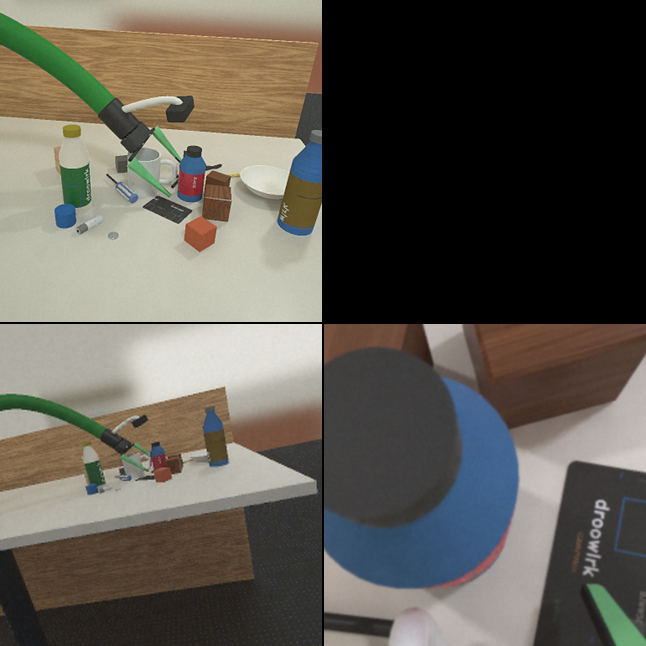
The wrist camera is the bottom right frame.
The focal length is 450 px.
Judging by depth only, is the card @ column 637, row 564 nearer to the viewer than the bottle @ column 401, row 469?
No
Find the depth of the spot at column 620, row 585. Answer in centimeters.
17 cm
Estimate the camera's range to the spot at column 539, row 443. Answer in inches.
7 in
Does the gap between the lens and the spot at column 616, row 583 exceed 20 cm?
No
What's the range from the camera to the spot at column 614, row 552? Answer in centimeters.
18 cm
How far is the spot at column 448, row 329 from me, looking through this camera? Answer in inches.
8 in
